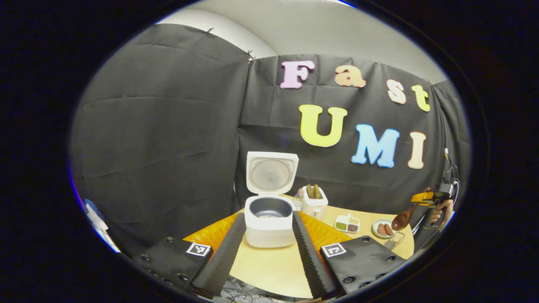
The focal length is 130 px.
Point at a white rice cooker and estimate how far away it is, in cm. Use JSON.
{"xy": [269, 229], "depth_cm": 43.8}
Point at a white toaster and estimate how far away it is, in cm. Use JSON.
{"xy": [313, 203], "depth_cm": 66.6}
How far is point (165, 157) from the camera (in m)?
0.66
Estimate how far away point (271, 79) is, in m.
1.15
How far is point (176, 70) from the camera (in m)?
0.56
